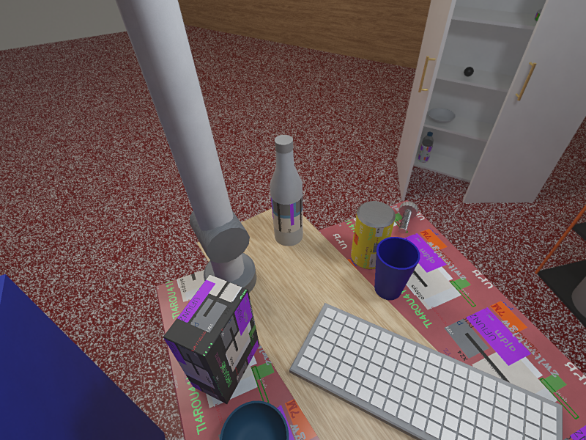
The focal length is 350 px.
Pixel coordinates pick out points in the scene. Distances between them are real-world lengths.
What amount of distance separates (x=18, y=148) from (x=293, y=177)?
251.1 cm

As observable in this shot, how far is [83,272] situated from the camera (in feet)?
5.19

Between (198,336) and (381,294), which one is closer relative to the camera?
(198,336)

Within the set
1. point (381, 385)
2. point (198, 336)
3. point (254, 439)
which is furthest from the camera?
point (381, 385)

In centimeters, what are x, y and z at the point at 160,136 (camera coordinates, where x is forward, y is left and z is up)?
(238.2, 89.0, 56.5)

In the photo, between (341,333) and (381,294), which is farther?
(381,294)

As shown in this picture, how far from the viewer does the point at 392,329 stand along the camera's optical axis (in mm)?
586

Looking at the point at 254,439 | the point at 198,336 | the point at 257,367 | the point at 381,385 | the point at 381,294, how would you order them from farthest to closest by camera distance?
1. the point at 381,294
2. the point at 257,367
3. the point at 381,385
4. the point at 254,439
5. the point at 198,336

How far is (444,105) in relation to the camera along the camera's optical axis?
1929mm

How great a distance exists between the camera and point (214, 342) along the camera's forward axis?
0.41m

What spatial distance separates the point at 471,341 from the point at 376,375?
0.576 feet

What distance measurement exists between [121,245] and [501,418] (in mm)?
1646

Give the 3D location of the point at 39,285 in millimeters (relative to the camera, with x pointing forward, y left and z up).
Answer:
(1538, 1101, -285)

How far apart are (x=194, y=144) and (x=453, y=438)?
1.630ft

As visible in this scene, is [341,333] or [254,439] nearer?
[254,439]

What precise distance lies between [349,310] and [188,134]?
39.3cm

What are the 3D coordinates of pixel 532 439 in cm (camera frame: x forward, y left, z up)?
(45.8, -31.0, -28.4)

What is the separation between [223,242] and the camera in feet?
1.74

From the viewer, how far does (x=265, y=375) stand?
539 millimetres

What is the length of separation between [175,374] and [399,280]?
381 millimetres

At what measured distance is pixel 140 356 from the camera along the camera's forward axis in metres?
1.30

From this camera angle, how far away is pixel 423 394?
1.633ft

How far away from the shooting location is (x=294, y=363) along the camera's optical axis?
53.6 cm
